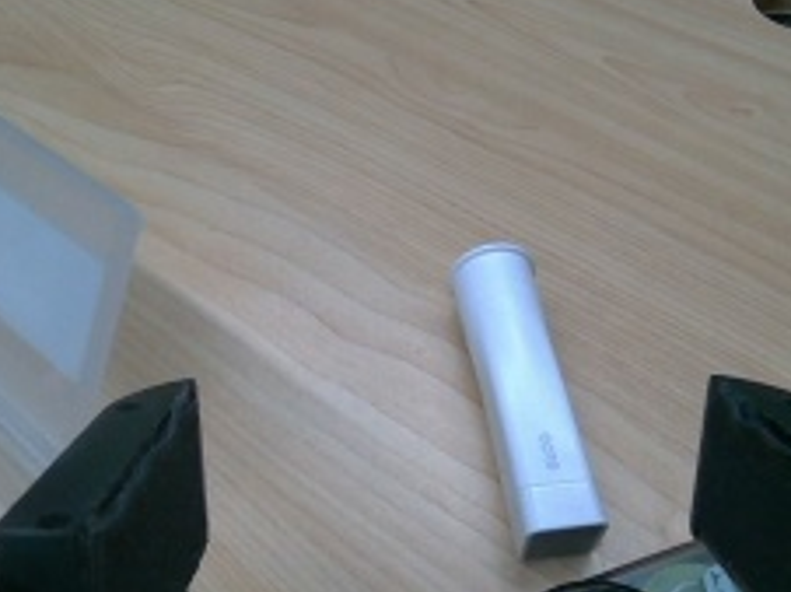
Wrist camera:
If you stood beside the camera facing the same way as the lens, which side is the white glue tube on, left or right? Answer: right
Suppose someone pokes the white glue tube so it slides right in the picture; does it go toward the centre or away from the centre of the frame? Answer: away from the centre
